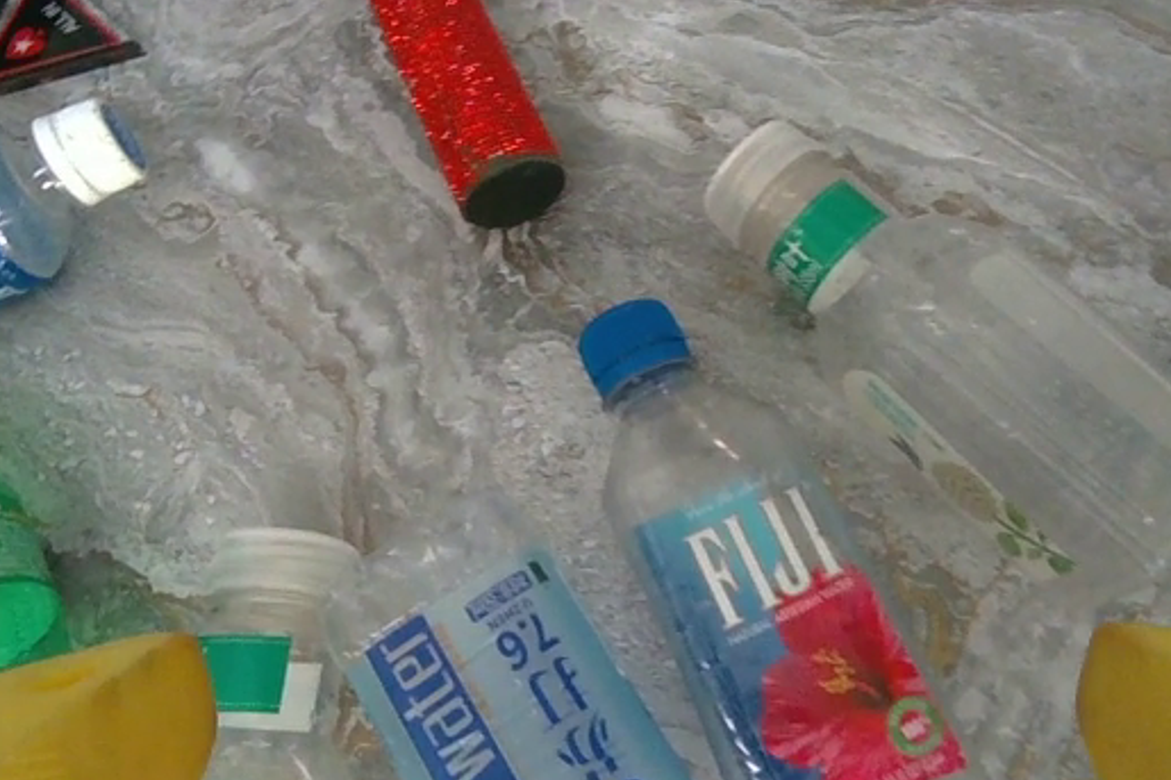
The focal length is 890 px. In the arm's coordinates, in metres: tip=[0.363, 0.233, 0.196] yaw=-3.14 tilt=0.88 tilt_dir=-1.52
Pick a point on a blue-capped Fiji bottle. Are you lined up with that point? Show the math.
Blue-capped Fiji bottle: at (783, 635)
Spot straight below the gripper: (683, 724)
Offset right in the picture ≈ 0.026 m
Offset up in the picture ≈ 0.017 m
Picture right, in the arm's axes = (cos(yaw), sin(yaw)) = (cos(-3.14), sin(-3.14)) = (-1.000, -0.002)
Picture up, in the arm's axes = (-sin(yaw), cos(yaw)) = (0.002, -1.000)
Move = offset right × picture right + offset up × picture up = 0.026 × (-1.000, -0.002) + 0.017 × (0.002, -1.000) = (-0.026, -0.017) m
Target = tip + move = (0.363, 0.233) + (-0.026, -0.017) = (0.337, 0.216) m
Length of the move = √((-0.026)² + (-0.017)²) = 0.031 m
Lined up (within 0.02 m)? 0.031 ≥ 0.02, so no
